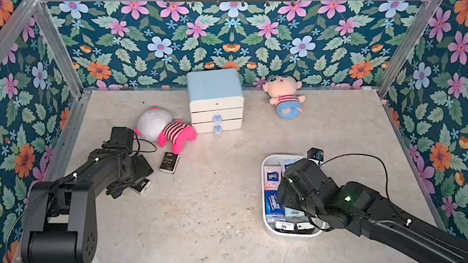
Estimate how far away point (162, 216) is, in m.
0.914
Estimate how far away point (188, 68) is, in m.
1.196
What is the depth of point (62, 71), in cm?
116.7
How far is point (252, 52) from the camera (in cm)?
113.9
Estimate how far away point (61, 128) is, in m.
1.163
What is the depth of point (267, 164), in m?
0.949
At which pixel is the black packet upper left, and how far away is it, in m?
(170, 161), 1.006 m
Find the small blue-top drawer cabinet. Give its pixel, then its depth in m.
(216, 96), 0.990 m
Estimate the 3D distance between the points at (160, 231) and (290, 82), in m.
0.667
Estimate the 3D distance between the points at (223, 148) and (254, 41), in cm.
38.7
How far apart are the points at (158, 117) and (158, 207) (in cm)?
28.8
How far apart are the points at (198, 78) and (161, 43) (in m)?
0.198
